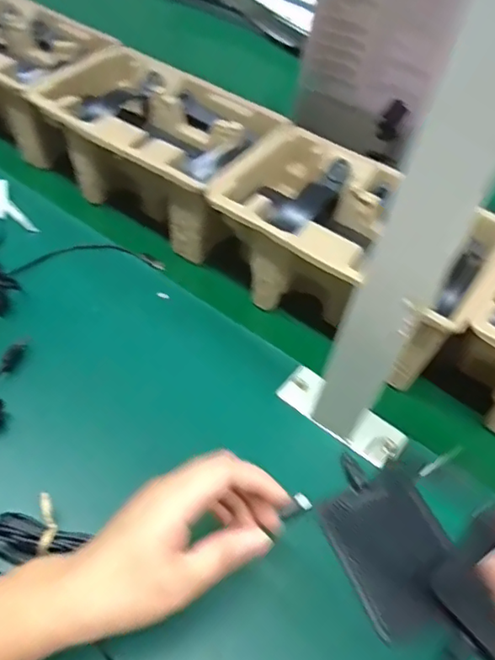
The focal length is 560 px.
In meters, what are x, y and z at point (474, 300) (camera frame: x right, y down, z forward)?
(0.166, -0.022, 0.425)

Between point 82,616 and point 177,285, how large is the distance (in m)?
0.315

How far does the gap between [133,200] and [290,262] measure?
0.235 metres

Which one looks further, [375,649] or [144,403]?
[144,403]

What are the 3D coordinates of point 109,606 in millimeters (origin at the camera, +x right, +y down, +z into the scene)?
(-70, 140, 286)

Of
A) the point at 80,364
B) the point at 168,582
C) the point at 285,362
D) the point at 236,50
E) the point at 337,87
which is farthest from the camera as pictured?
the point at 236,50

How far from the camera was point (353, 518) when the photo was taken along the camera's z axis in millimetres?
427

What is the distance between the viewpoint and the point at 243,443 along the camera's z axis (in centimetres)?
54.3

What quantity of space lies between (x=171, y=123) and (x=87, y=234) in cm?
14.2

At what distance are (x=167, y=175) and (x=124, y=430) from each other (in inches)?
9.03

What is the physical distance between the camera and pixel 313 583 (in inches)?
16.88

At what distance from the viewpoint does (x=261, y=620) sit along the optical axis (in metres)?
0.422

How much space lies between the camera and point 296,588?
0.428 metres

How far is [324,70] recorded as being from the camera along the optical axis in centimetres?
61.8

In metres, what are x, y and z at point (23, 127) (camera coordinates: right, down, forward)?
(-0.247, -0.223, 0.605)

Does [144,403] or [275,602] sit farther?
[144,403]

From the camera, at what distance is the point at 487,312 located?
42.4cm

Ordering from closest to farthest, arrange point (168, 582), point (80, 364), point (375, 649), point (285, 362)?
1. point (168, 582)
2. point (375, 649)
3. point (80, 364)
4. point (285, 362)

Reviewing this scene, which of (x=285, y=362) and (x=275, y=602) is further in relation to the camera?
(x=285, y=362)

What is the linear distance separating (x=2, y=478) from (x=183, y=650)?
0.185 meters

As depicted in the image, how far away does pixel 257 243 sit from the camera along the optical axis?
1.567 ft

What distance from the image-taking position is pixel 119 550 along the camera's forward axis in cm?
29.4

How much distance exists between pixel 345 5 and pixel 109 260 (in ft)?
1.175
